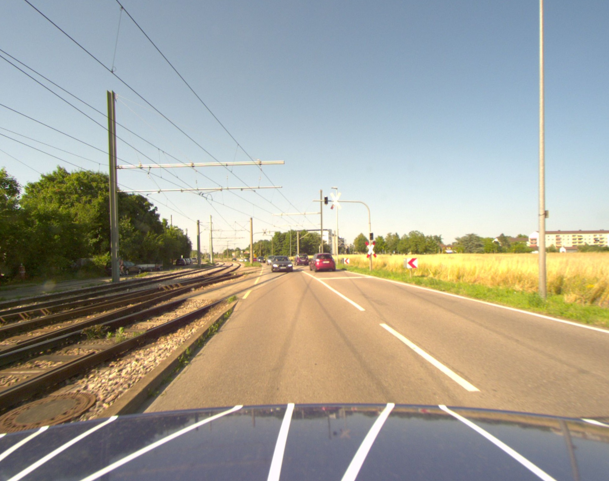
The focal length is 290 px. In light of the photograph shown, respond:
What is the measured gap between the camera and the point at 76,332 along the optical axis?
628cm

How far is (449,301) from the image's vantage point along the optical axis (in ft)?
30.4

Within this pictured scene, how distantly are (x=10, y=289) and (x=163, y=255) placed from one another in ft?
91.9

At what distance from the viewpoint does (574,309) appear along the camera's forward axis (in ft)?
24.2

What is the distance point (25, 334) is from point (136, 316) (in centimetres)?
260

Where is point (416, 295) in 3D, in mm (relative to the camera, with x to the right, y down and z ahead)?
(3936, 1974, 10579)

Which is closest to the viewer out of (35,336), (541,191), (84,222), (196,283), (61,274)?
(35,336)

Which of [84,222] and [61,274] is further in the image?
[84,222]

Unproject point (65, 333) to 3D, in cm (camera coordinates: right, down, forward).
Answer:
(-588, 228, 685)

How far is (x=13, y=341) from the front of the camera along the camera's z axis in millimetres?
6040

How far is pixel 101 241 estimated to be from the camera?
3619cm

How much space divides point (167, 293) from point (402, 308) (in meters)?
11.2

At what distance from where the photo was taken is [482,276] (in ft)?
39.9

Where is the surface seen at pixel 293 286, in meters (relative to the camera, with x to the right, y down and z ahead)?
(-0.58, 2.29, 14.28)

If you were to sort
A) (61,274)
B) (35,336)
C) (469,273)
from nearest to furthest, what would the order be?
(35,336)
(469,273)
(61,274)

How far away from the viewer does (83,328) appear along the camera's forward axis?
6.64 m

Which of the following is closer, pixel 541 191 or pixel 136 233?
pixel 541 191

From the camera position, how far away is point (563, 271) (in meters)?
9.38

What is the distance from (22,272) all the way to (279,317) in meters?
24.2

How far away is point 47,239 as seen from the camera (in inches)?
921

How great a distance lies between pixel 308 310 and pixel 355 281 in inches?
314

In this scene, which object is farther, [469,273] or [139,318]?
[469,273]

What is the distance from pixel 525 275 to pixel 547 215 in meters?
4.31
